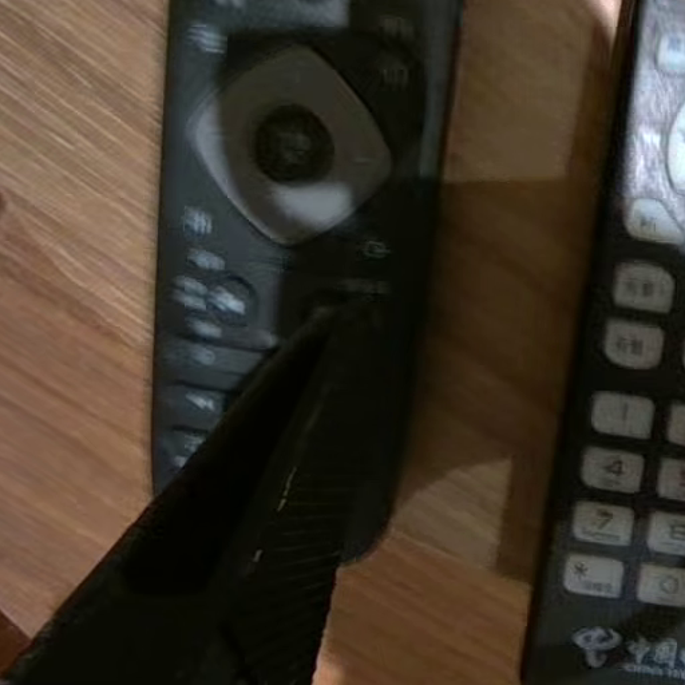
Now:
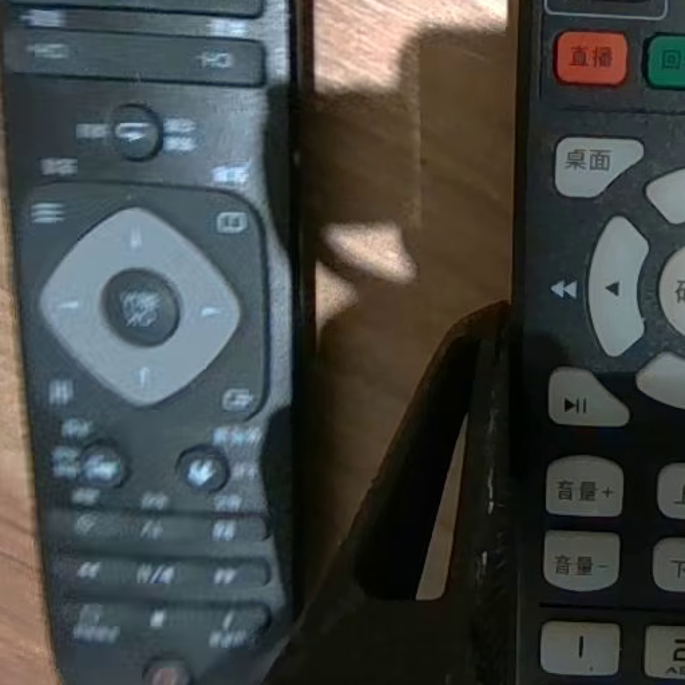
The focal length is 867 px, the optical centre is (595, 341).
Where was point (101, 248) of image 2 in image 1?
[259, 81]
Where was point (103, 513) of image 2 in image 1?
[223, 348]
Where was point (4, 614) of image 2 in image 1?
[25, 476]
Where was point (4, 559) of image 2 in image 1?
[30, 420]
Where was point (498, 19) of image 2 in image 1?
out of view
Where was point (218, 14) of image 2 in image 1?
out of view
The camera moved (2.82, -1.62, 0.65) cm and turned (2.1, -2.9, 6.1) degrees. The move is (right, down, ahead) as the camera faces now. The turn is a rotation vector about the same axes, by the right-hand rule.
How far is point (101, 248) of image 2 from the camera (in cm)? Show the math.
Match in image 1: (259, 81)
Lens distortion: small
Corrected for the turn = (259, 81) rotated by (-2.1, 2.9, -6.1) degrees = (288, 153)
Parallax in x = 288 - 101 = 187 px
Pixels from centre = 288 - 595 = -307 px
Depth = (focal length * move right - pixels from centre * move ahead) / parallax = (867 * 2.82 - (-307) * 0.65) / 187 = (2444.94 - (-199.55)) / 187 = 2644.49 / 187 = 14.1 cm
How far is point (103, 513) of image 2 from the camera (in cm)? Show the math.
Match in image 1: (223, 348)
Lens distortion: small
Corrected for the turn = (223, 348) rotated by (-2.1, 2.9, -6.1) degrees = (278, 416)
Parallax in x = 278 - 103 = 175 px
Pixels from centre = 278 - 595 = -317 px
Depth = (focal length * move right - pixels from centre * move ahead) / parallax = (867 * 2.82 - (-317) * 0.65) / 175 = (2444.94 - (-206.05)) / 175 = 2650.99 / 175 = 15.1 cm
